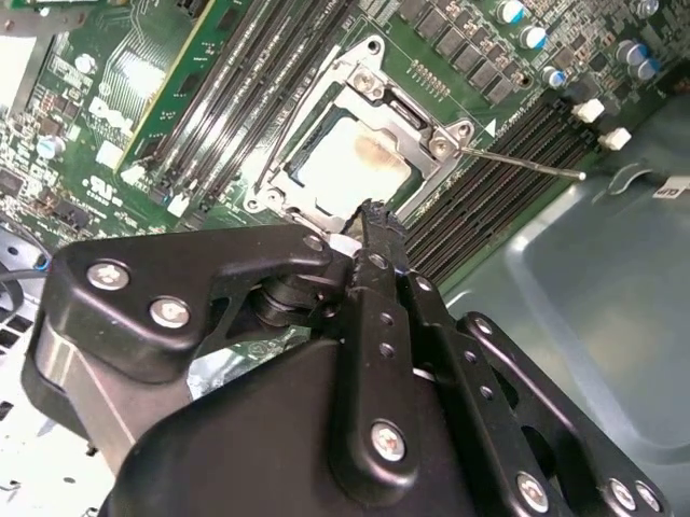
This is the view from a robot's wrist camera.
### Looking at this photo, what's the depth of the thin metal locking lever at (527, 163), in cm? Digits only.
20.3

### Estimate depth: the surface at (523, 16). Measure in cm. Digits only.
17.4

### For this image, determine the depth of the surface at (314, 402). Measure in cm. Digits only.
7.1

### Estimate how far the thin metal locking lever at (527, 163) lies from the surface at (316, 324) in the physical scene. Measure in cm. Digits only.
14.5

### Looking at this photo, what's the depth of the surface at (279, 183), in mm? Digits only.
206

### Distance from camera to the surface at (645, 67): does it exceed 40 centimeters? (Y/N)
N

